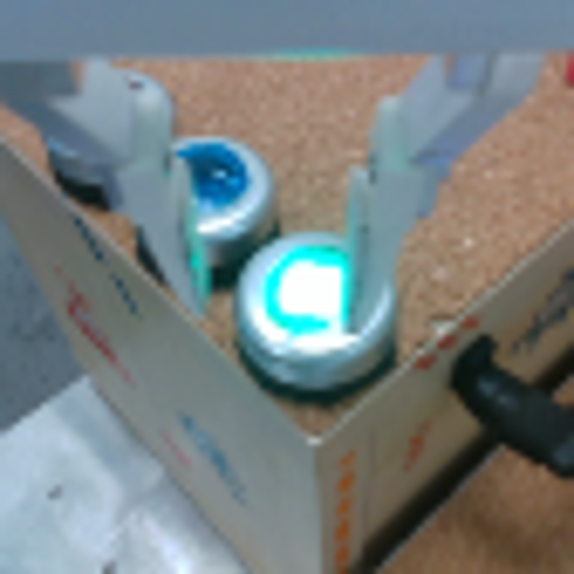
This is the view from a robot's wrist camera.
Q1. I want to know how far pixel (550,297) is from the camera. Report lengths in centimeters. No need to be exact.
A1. 42 cm.

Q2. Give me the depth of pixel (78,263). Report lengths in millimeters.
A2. 455 mm.

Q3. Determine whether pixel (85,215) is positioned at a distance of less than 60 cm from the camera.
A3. Yes.

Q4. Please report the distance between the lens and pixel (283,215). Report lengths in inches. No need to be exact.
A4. 14 in.

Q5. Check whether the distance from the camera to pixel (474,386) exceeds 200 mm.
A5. Yes.

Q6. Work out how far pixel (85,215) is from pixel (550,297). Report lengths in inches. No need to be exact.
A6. 10 in.

